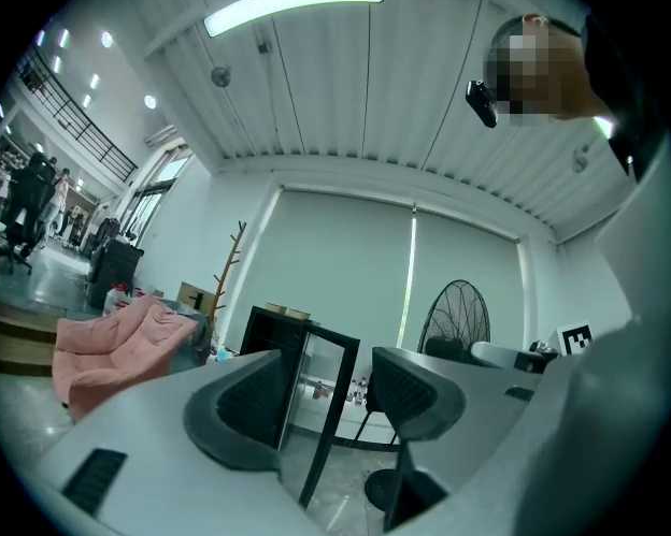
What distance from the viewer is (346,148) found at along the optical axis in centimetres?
162.7

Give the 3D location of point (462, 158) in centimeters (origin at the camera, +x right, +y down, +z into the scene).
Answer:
(137.5, -118.1, 129.5)

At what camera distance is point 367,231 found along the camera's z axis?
5.702ft

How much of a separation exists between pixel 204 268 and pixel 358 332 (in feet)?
5.831

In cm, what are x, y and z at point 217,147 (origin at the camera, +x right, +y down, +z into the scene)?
(-173.0, -181.5, 174.1)

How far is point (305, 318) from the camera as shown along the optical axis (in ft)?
2.993

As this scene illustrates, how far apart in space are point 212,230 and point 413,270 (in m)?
2.351

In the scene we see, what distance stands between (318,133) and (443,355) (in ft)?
7.336

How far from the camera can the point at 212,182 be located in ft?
6.357

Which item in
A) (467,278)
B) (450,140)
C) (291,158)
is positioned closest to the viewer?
(450,140)

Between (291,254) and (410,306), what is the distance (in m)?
1.331

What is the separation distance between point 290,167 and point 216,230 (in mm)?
1205

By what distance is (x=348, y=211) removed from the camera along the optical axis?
183.0 centimetres

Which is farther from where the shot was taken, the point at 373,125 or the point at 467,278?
the point at 467,278

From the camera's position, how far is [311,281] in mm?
1601

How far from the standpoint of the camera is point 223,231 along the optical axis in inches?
64.15

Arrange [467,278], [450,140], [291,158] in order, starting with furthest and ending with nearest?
[291,158]
[467,278]
[450,140]

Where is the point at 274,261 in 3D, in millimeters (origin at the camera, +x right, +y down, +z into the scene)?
(-658, -71, 1683)

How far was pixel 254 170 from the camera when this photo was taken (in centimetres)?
191.0

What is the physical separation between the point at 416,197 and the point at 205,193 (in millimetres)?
2868

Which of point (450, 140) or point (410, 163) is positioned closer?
point (450, 140)

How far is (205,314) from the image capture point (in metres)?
1.280

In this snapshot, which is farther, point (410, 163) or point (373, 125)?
point (410, 163)
